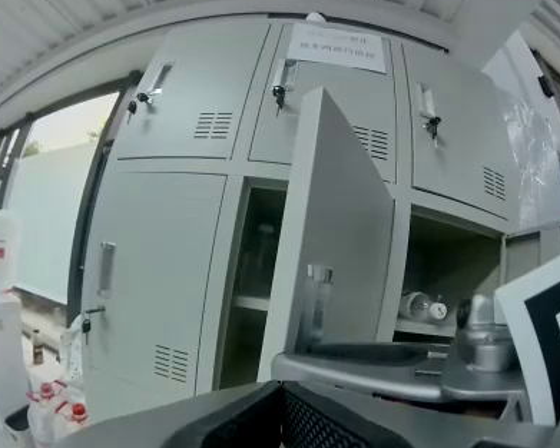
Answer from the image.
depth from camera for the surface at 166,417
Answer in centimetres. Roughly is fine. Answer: approx. 5 centimetres
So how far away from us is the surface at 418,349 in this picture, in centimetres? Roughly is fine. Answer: approx. 10 centimetres
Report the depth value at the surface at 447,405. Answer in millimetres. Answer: approx. 48 millimetres
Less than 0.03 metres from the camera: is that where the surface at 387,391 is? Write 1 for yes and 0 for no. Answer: 0
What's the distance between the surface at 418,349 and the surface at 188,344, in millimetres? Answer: approx. 347 millimetres
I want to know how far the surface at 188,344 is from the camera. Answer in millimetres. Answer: approx. 313 millimetres
